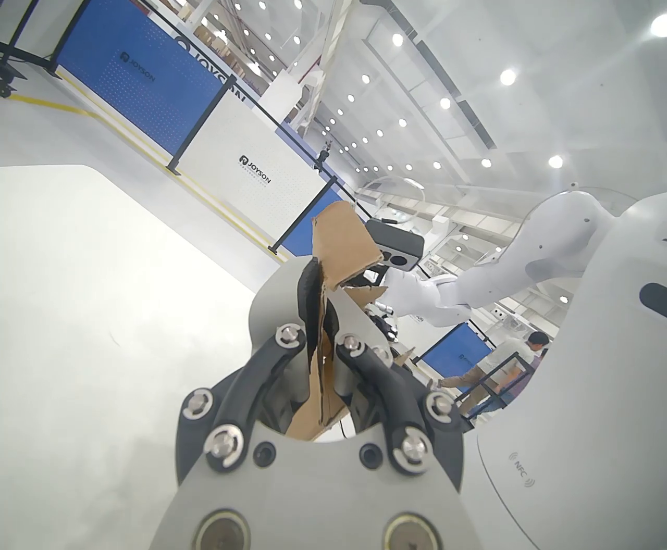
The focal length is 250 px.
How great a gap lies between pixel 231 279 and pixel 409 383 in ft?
1.940

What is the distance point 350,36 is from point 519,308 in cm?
656.5

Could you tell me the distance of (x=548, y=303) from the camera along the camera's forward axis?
475.2cm

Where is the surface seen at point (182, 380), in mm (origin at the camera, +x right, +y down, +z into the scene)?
(-177, 132, 317)

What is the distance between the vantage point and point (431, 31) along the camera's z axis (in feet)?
11.884

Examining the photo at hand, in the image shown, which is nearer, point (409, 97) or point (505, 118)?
point (505, 118)

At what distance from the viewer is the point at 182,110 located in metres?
2.485

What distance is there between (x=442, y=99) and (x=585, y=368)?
6.197 metres

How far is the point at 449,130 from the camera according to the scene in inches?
201.34

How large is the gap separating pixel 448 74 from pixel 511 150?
6.114ft

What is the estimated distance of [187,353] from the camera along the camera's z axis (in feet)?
1.169

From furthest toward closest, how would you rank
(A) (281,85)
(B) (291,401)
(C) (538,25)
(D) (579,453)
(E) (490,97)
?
(A) (281,85) > (E) (490,97) > (C) (538,25) > (D) (579,453) > (B) (291,401)

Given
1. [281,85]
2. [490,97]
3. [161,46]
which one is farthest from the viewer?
[281,85]

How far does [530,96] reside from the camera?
3483 mm

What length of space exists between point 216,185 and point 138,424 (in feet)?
9.871

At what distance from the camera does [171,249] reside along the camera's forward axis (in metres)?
0.516

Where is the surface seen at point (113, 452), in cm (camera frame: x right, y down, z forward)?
(-18.4, 15.6, 20.8)

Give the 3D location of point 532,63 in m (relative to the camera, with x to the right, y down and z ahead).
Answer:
(2.928, -2.955, 3.069)

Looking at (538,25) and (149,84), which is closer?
(149,84)

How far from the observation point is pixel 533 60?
3017 mm

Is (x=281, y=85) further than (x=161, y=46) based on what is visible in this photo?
Yes

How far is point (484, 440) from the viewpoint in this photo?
32.2 centimetres

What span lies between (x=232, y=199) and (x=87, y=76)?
74.24 inches
